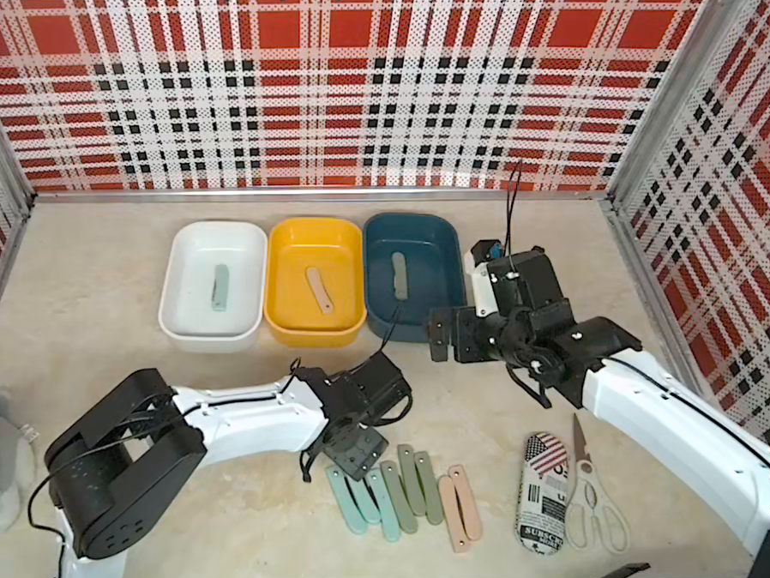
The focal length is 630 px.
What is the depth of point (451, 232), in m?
1.101
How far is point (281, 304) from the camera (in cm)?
106.5
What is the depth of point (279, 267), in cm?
111.5
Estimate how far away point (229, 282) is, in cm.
110.8
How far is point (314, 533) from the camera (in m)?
0.839
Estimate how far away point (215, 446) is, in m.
0.509
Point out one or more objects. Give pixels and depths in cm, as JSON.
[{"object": "sage knife", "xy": [410, 482], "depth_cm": 87.1}, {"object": "sage knife", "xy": [395, 491], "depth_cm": 86.2}, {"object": "pink knife", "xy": [465, 533], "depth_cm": 82.6}]
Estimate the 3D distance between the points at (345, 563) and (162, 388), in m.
0.446
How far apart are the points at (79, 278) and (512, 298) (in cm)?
76.5
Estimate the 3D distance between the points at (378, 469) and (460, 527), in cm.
13.0
